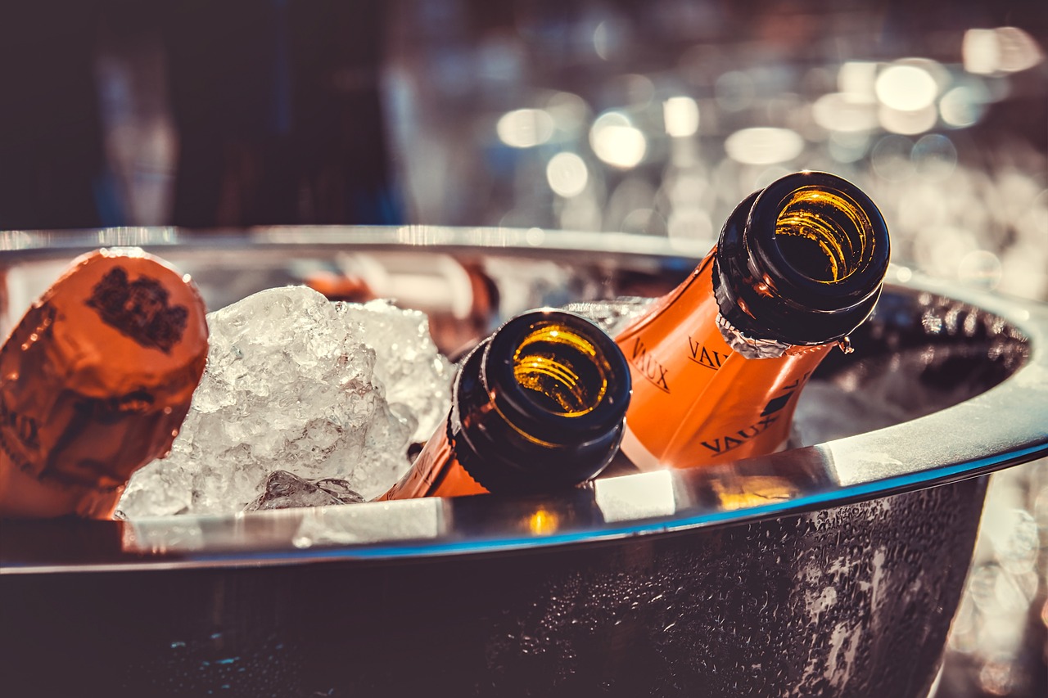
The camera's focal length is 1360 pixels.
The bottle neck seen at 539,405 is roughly 0.033m across.
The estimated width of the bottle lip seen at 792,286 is 0.034m.
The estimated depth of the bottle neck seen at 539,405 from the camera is 0.249m.
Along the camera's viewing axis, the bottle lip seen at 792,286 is 0.266m out.
